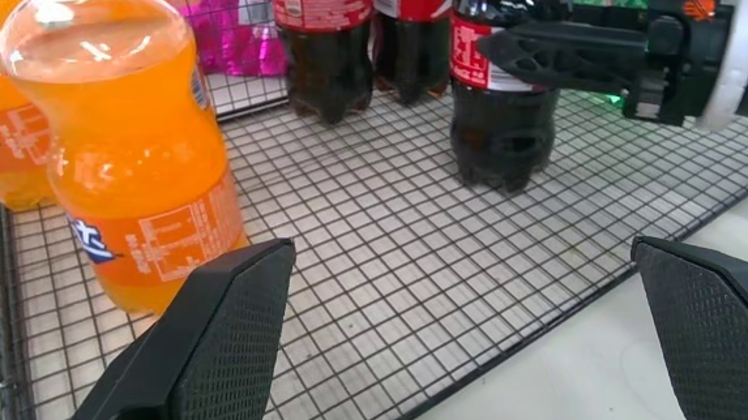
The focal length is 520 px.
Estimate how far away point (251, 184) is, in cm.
30.6
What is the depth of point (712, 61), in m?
0.211
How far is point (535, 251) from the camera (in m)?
0.266
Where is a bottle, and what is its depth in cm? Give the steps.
Position in the image: (99, 51)
Endpoints: (48, 121), (195, 60)
Apparent span = sqrt((195 - 48)**2 + (121 - 60)**2) = 159 px
Real span ~ 5.0 cm
Distance from the camera = focal length * real span / apparent span = 520 * 5.0 / 159 = 16.4 cm
